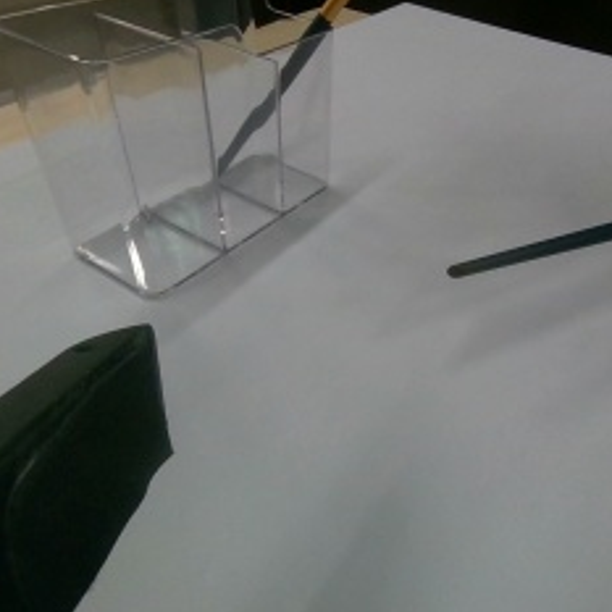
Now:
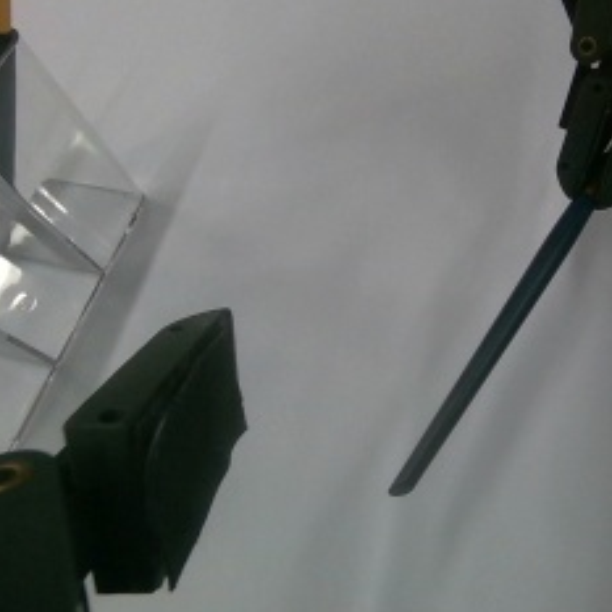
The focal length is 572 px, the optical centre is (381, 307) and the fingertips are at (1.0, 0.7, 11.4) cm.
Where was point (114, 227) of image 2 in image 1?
[299, 194]
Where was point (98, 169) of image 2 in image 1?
[312, 154]
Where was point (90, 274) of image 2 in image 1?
[272, 213]
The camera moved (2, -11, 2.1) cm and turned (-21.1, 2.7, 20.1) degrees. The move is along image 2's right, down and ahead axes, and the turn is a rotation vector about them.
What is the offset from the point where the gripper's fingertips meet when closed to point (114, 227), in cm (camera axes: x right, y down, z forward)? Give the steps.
Match in image 1: (299, 194)
Lens distortion: small
Corrected for the turn = (299, 194) rotated by (21.1, -2.7, -20.1) degrees = (177, -3)
Disparity in y = -3 − 227 = -230 px
Pixels from centre = -3 − 307 = -310 px
Depth = (focal length × move down − pixels from centre × move ahead) ÷ disparity = (572 × (-11) − (-310) × 2.1) ÷ (-230) = (-6292 − (-651)) ÷ (-230) = -5641 ÷ (-230) = 24.5 cm
Right of the camera = (x − centre x) × depth ÷ focal length = (114 − 381) × 24.5 ÷ 572 = -11.4 cm
Down from the camera = (y − centre y) × depth ÷ focal length = (227 − 307) × 24.5 ÷ 572 = -3.4 cm
Offset = (right, down, depth) − fingertips = (-11.4, -3.4, 24.5) − (1.0, 0.7, 11.4) = (-12.4, -4.1, 13.1) cm
Would the fingertips close on that exact spot? no
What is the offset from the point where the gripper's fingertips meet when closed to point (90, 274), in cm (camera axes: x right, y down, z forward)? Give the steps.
Match in image 1: (272, 213)
Lens distortion: small
Corrected for the turn = (272, 213) rotated by (21.1, -2.7, -20.1) degrees = (159, 31)
Disparity in y = 31 − 274 = -243 px
Pixels from centre = 31 − 307 = -276 px
Depth = (focal length × move down − pixels from centre × move ahead) ÷ disparity = (572 × (-11) − (-276) × 2.1) ÷ (-243) = (-6292 − (-579.6)) ÷ (-243) = -5712.4 ÷ (-243) = 23.5 cm
Right of the camera = (x − centre x) × depth ÷ focal length = (90 − 381) × 23.5 ÷ 572 = -12.0 cm
Down from the camera = (y − centre y) × depth ÷ focal length = (274 − 307) × 23.5 ÷ 572 = -1.4 cm
Offset = (right, down, depth) − fingertips = (-12.0, -1.4, 23.5) − (1.0, 0.7, 11.4) = (-13.0, -2.1, 12.1) cm
Would the fingertips close on that exact spot? no
